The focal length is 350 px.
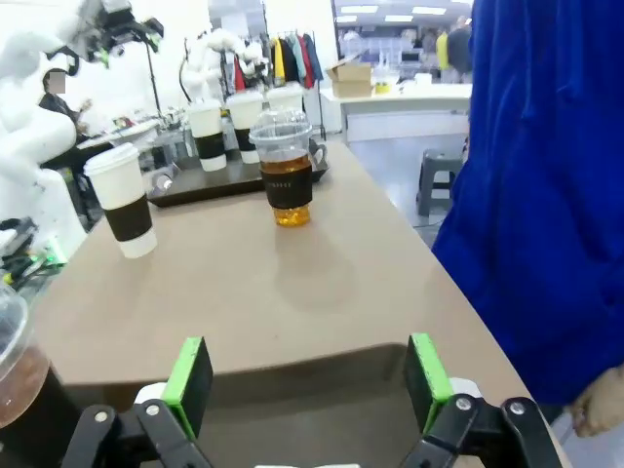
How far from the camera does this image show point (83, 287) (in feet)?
1.506

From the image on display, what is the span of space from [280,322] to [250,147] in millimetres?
583

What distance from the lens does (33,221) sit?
0.762 metres

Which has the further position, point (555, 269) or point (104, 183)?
point (104, 183)

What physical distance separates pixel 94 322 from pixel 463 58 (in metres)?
6.303

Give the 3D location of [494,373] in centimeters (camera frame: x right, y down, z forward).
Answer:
(16.0, 11.5, 26.8)

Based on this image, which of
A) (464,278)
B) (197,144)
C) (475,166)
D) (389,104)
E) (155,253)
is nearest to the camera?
(475,166)

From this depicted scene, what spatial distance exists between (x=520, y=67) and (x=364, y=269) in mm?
308

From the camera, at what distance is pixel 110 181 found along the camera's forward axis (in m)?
0.444

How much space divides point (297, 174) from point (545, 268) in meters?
0.349

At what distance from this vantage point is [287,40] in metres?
3.699

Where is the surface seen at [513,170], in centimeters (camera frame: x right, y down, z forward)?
(23.2, -8.5, 35.9)

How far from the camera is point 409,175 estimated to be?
10.420ft

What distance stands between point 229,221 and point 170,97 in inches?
94.53

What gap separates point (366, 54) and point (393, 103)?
394.5 cm

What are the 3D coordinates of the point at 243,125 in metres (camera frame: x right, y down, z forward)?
(-0.164, -0.280, 0.797)

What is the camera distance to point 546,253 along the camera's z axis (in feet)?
1.109

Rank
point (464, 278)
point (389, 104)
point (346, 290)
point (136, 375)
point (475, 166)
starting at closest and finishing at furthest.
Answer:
point (136, 375)
point (346, 290)
point (475, 166)
point (464, 278)
point (389, 104)

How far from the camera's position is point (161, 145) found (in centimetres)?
225.0

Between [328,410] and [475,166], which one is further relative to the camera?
[475,166]

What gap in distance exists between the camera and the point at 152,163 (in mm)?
2942

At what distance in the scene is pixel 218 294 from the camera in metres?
0.415
